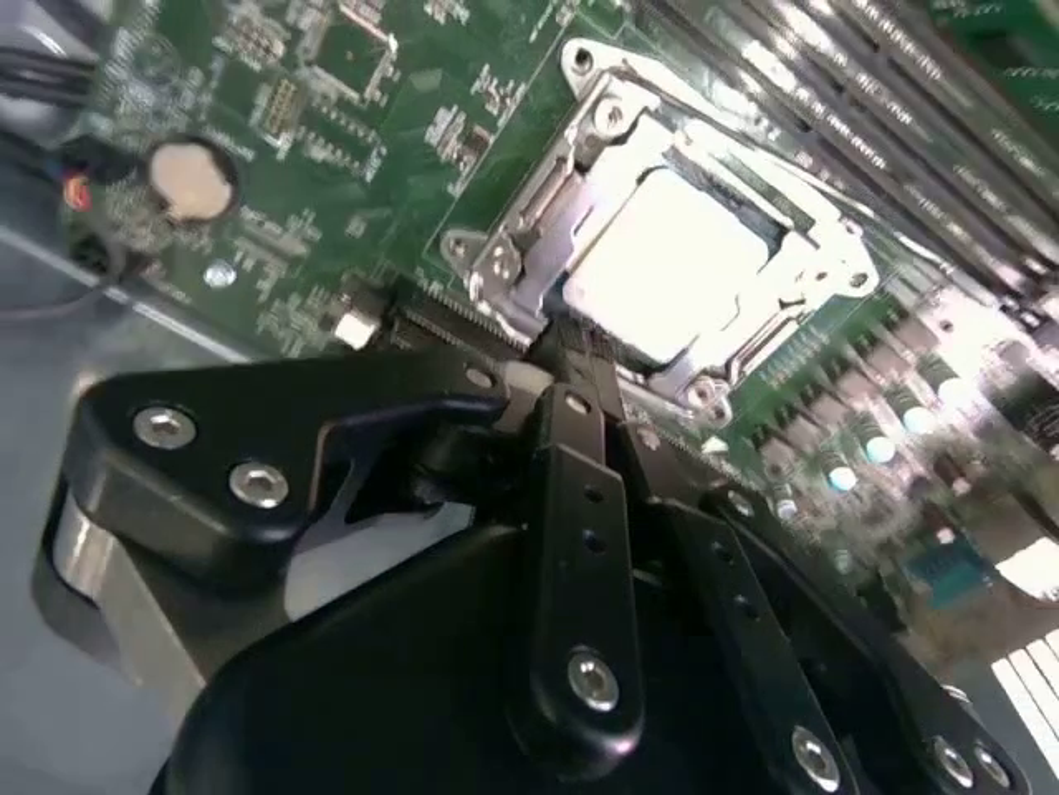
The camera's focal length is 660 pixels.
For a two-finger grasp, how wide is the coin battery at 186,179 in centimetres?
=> 2.3
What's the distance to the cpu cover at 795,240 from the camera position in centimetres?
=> 16.6
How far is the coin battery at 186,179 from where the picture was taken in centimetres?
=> 16.6
